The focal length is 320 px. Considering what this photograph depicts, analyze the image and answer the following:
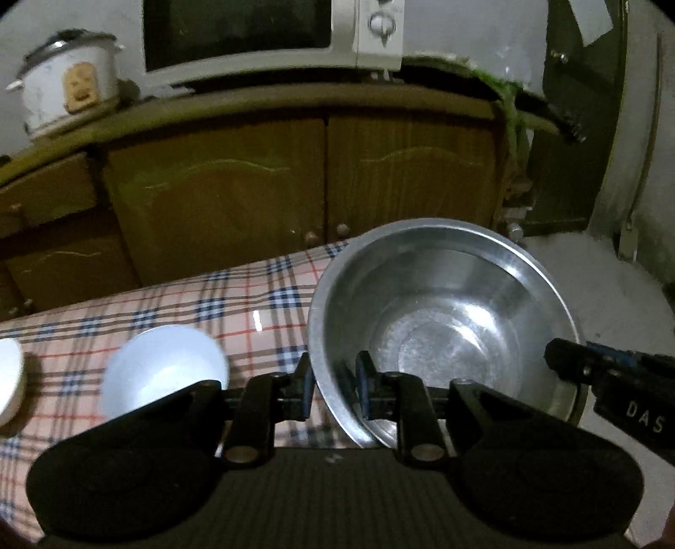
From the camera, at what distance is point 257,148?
0.421 metres

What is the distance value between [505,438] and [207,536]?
66mm

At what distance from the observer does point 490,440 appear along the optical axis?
2.41 inches

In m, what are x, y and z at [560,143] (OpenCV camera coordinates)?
(1.007, -0.651, 1.035)

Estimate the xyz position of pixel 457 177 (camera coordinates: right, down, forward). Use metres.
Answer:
(0.221, -0.202, 0.517)

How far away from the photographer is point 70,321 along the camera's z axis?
0.338 m

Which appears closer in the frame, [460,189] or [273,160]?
[273,160]

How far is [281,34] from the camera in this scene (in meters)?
0.368

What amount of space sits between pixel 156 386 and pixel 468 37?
3.761ft

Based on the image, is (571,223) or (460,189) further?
(571,223)

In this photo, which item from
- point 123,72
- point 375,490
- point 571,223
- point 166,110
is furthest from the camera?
point 571,223

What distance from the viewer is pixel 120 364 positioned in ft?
0.766

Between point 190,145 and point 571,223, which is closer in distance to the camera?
point 190,145

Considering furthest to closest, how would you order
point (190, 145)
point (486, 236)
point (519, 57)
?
point (519, 57) → point (190, 145) → point (486, 236)

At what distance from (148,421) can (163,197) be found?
1.514ft

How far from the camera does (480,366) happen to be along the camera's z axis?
18.9 cm

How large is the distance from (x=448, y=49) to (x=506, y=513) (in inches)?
42.18

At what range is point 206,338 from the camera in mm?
263

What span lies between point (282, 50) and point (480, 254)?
0.434 meters

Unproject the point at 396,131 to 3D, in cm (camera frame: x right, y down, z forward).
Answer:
(9.5, -24.8, 44.5)

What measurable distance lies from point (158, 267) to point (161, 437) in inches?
20.69

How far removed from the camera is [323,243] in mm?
544

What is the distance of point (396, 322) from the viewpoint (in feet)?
0.682
